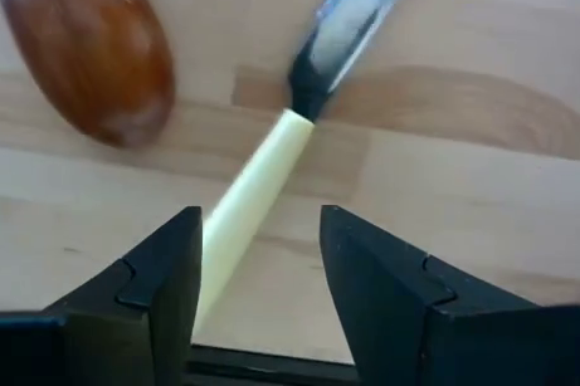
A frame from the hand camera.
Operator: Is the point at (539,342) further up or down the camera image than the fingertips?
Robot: down
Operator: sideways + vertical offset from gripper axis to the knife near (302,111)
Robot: right 11 mm, up 25 mm
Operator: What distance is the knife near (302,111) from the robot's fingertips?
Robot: 38 mm
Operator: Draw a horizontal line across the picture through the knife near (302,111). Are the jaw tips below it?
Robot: yes
